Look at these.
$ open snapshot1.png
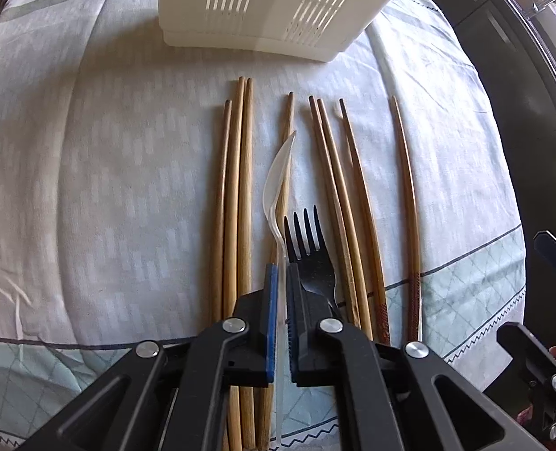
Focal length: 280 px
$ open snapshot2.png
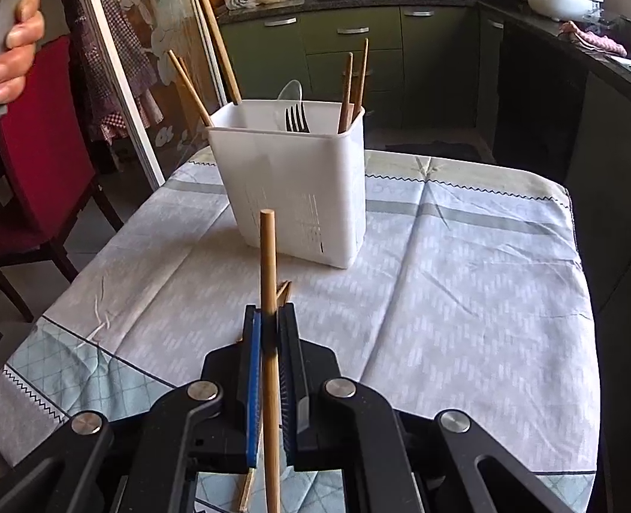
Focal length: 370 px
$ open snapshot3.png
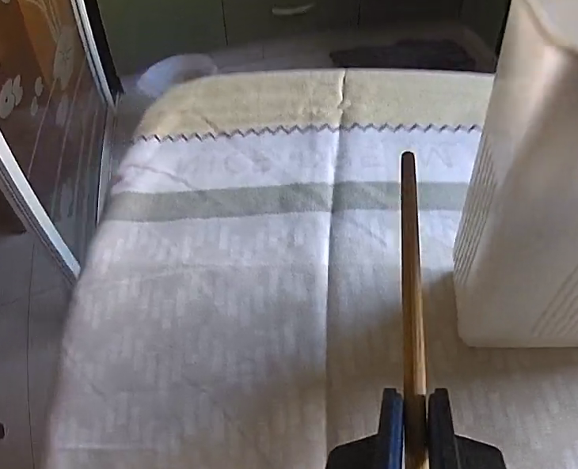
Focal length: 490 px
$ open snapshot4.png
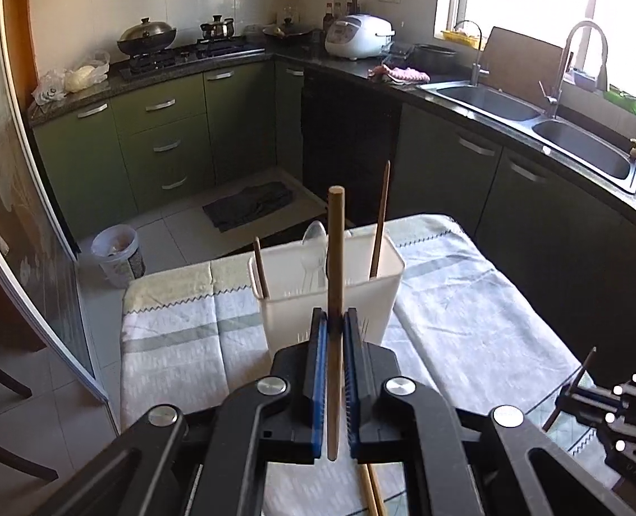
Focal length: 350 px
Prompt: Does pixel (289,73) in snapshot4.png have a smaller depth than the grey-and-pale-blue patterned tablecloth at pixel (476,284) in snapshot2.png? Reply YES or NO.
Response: NO

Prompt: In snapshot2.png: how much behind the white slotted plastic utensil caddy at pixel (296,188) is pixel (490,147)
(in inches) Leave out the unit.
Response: 52.3

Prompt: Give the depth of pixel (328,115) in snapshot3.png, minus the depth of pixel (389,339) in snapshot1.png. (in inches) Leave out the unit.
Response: 6.3

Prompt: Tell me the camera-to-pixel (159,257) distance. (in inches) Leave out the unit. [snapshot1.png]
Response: 5.4

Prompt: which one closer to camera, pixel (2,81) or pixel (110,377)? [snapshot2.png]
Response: pixel (2,81)

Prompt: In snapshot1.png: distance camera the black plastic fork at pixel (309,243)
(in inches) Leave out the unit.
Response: 6.4

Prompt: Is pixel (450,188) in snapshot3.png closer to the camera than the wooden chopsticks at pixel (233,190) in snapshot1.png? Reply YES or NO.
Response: NO

